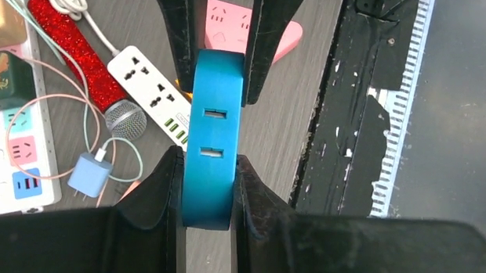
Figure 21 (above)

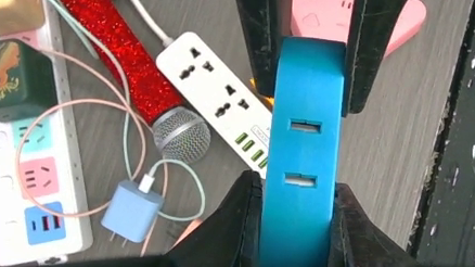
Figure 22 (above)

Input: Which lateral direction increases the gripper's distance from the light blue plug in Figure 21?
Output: Right
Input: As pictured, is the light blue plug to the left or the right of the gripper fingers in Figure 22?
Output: Left
